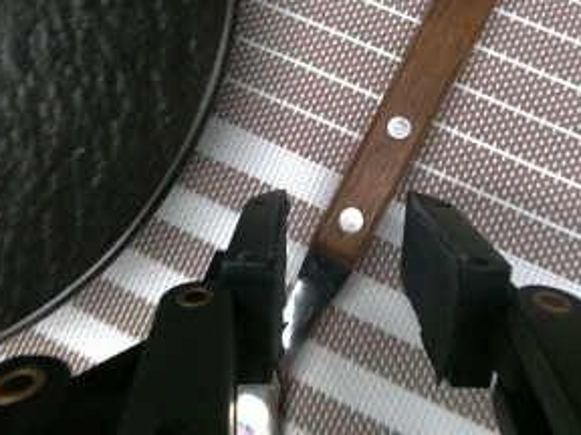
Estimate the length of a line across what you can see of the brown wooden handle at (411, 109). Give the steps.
True span ≈ 1.2 cm
Edges: (383, 94), (431, 120)
Span in pixels = √((431 - 383)² + (120 - 94)²) = 55 px
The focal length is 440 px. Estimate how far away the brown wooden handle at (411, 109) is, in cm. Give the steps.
Distance = focal length · true span / span in pixels = 440 · 1.2 / 55 = 9.6 cm
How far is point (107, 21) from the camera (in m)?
0.125
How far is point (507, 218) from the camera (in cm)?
12.2
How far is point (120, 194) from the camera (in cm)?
11.1
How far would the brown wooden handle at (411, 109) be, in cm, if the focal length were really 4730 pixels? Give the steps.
Distance = focal length · true span / span in pixels = 4730 · 1.2 / 55 = 103.2 cm
